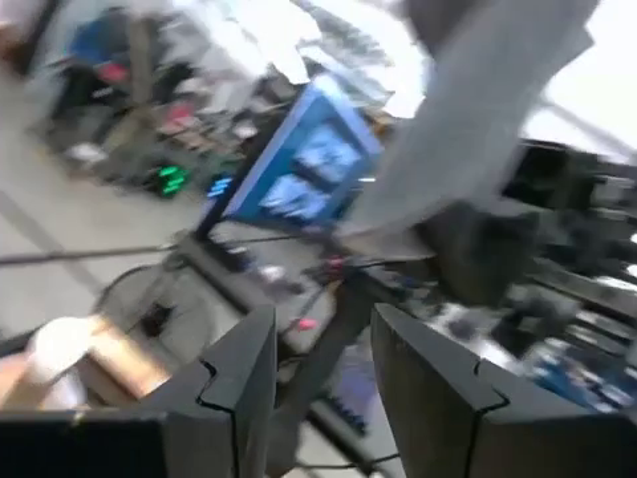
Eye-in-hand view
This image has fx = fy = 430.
Camera distance of the surface at (80, 23)? Tell me briefly.
Answer: Approximately 3969 millimetres.
Compute the norm of the vector from the surface at (231, 303) to the surface at (80, 23). Answer in a sentence.
Answer: My estimate is 4242 millimetres.
Between the surface at (227, 448) and the surface at (284, 352), what's the distance? Tell me briefly.
Answer: Approximately 944 millimetres.
Need depth of the surface at (284, 352) from the camera. Tell me briefly.
Answer: 968 millimetres from the camera.
Measure the surface at (627, 125) to the surface at (328, 101), straight line. Tell me briefly.
Answer: ~3333 millimetres
What distance is the surface at (344, 156) from the camera at? Answer in a sentence.
Answer: The depth is 1417 millimetres.
Compute the depth of the surface at (328, 101) in camera coordinates. Tell me briefly.
Answer: Estimated at 1099 millimetres.
